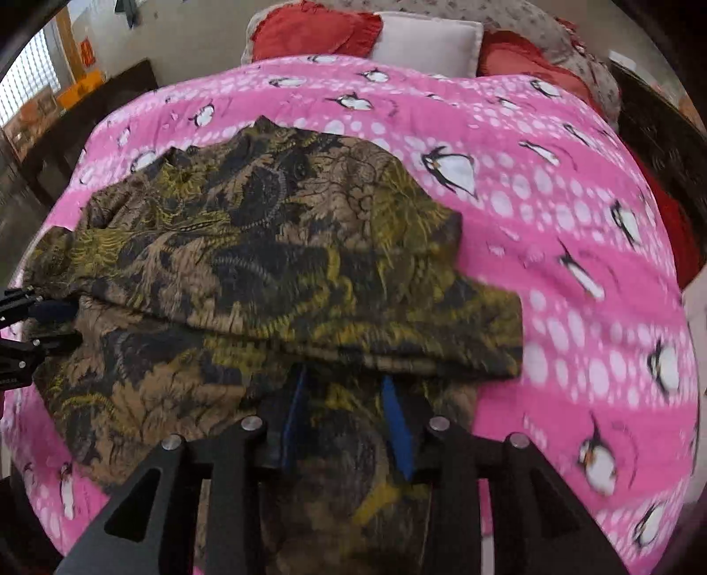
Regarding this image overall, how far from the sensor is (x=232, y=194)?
17.2cm

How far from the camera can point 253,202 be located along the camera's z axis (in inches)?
6.50

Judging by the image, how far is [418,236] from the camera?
14.7 centimetres

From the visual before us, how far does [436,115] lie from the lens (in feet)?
0.640

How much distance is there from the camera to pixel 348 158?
0.173 metres

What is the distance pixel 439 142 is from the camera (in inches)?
7.44

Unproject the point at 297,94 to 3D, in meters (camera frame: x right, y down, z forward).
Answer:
(-0.047, -0.215, 0.221)

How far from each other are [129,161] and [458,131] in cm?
41.2

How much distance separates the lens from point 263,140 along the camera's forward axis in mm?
193

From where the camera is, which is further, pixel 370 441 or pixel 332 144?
pixel 332 144

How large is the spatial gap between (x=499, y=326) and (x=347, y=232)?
0.307 ft

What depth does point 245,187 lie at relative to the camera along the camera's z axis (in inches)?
6.80

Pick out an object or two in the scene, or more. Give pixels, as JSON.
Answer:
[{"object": "garment", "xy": [265, 247]}, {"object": "white pillow", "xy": [423, 40]}]

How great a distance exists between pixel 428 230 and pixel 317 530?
0.520 ft

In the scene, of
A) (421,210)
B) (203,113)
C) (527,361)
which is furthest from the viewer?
(203,113)

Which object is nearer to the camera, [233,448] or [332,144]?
[233,448]

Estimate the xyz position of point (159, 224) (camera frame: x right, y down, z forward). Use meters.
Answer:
(-0.146, -0.060, 0.174)

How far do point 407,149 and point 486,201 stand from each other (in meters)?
0.074
